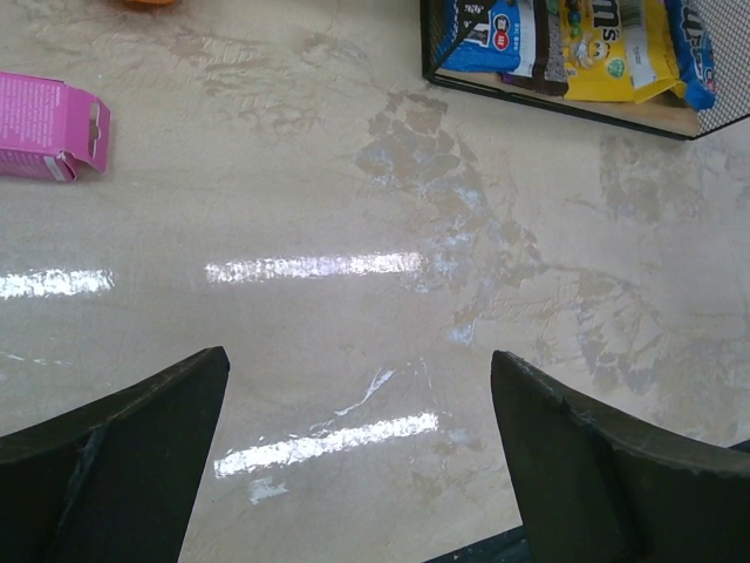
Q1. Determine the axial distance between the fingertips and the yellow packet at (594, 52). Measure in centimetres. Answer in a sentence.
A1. To be level with the yellow packet at (594, 52), the gripper must still advance 30.6 cm.

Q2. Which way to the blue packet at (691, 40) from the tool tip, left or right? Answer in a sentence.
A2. To grasp the blue packet at (691, 40), the jaws have to slide right.

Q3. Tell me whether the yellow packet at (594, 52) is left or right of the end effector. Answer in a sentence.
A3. Relative to my fingers, the yellow packet at (594, 52) is on my right.

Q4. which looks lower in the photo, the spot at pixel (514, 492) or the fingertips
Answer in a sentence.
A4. In the photo, the spot at pixel (514, 492) appears lower than the fingertips.

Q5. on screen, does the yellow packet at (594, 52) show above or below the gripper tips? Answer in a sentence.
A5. The yellow packet at (594, 52) appears above the gripper tips in the 2D image.

